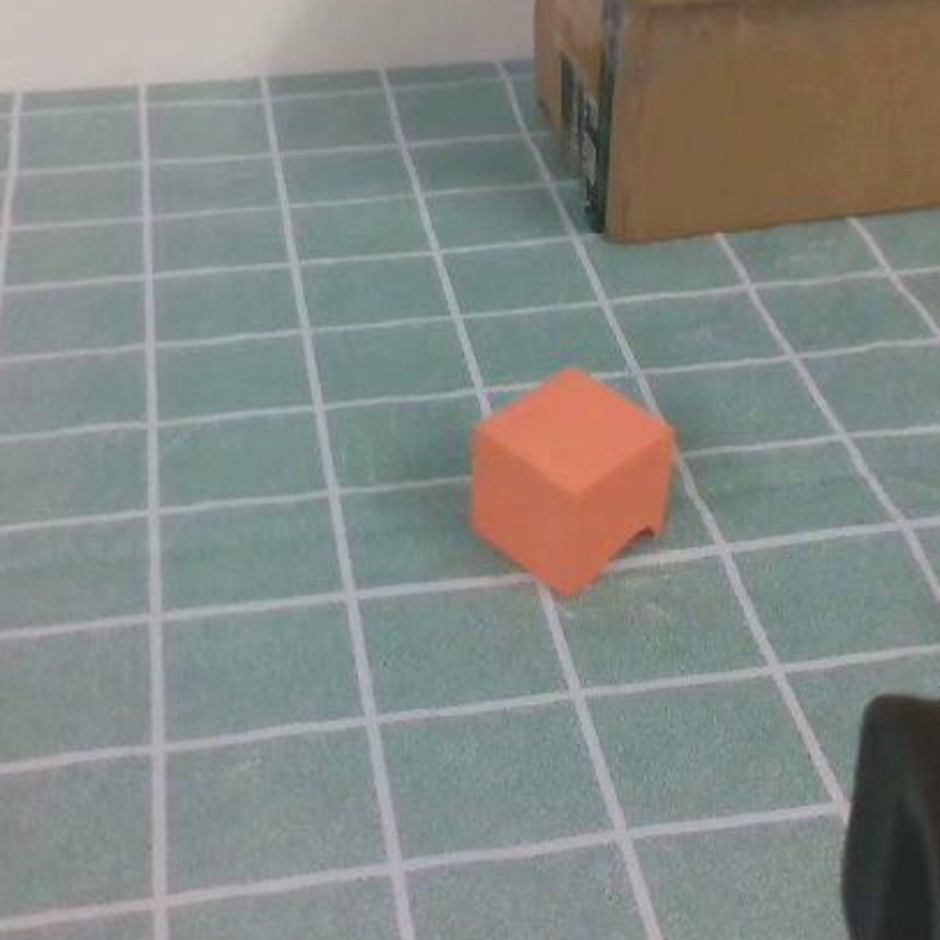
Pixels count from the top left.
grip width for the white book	Not found.
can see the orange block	1.
